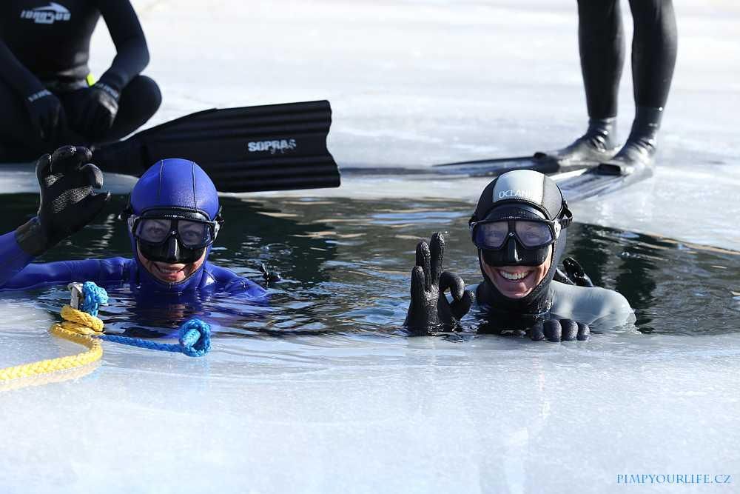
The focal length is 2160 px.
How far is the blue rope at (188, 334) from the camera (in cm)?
549.6
